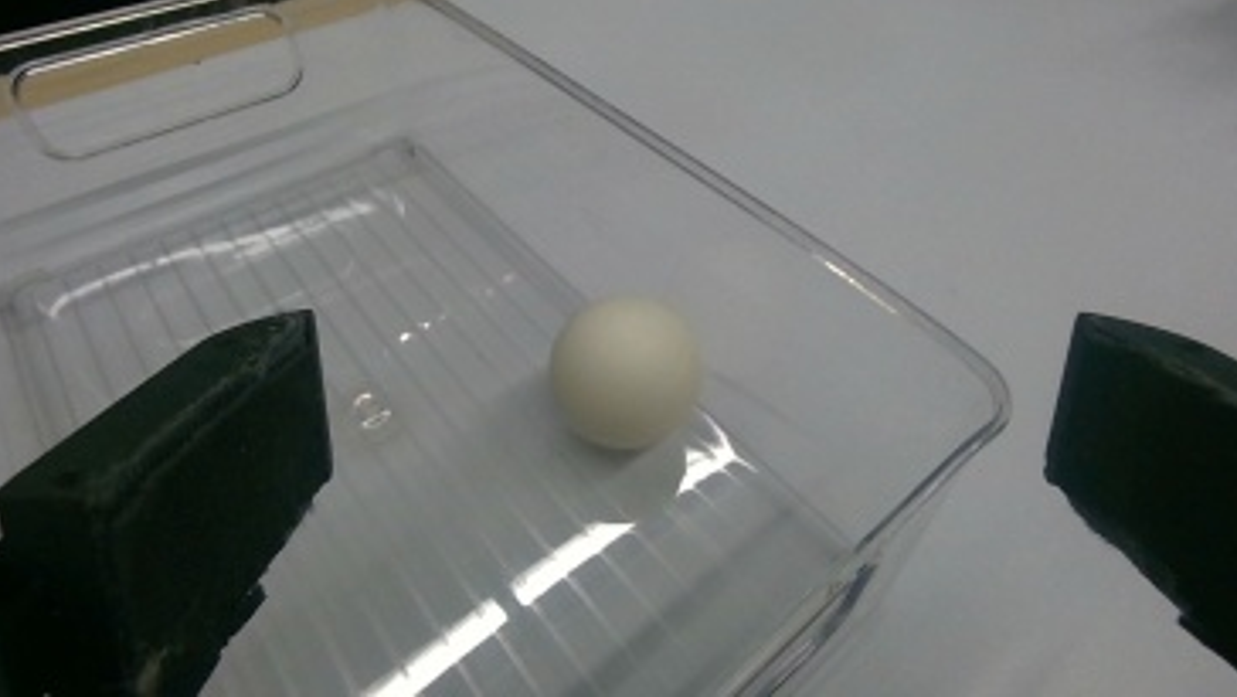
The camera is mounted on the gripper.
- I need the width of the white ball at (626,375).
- roughly 42 millimeters
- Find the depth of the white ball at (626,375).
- roughly 192 millimeters
